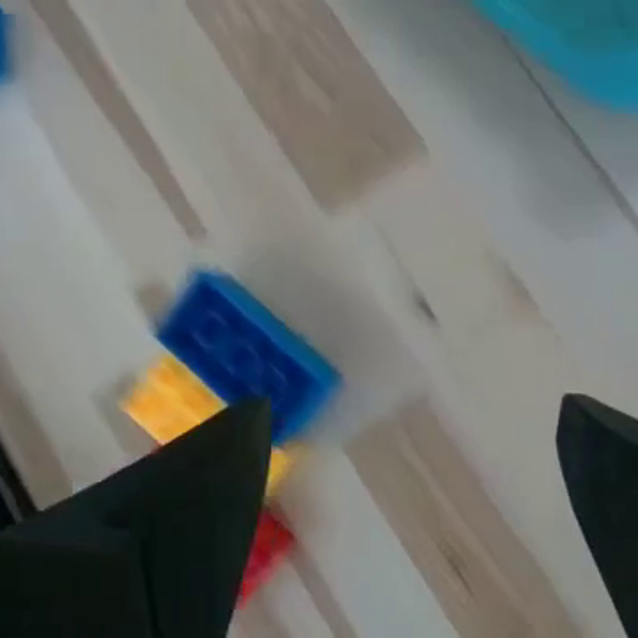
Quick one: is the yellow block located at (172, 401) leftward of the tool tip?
Yes.

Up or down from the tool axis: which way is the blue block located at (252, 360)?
Down.

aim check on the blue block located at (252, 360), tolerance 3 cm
No.

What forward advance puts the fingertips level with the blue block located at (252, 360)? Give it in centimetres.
9.2 cm.

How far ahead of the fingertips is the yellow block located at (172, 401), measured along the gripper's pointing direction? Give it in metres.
0.095 m.

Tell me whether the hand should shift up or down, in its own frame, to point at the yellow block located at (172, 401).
Down.

